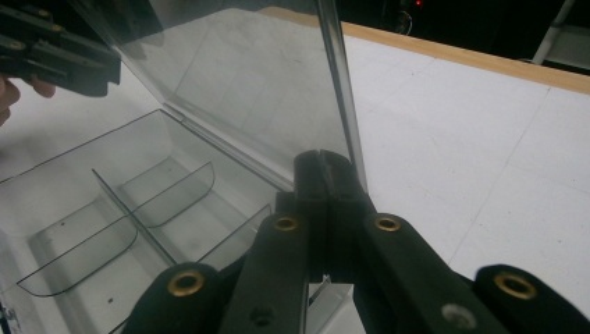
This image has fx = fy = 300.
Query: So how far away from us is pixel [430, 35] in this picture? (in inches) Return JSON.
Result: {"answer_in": 62.8}
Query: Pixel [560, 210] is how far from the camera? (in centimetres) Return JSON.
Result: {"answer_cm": 19.5}
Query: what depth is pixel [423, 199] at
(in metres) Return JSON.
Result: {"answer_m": 0.206}
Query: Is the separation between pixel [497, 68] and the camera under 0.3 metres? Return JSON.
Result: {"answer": false}
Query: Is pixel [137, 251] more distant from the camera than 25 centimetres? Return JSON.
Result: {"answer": false}
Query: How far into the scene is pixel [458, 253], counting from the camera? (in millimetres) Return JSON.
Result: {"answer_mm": 175}
